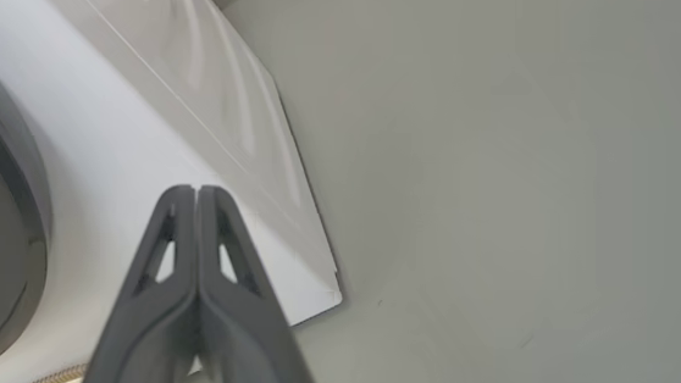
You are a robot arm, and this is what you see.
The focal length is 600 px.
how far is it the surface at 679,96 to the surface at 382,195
around 27.1 cm

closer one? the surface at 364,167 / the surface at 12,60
the surface at 12,60

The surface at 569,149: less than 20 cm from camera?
no

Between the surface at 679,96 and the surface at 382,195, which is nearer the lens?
the surface at 679,96

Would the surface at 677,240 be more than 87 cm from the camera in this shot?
no

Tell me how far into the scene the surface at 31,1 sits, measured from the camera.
around 31.7 cm

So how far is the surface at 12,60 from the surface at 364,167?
around 44.1 cm

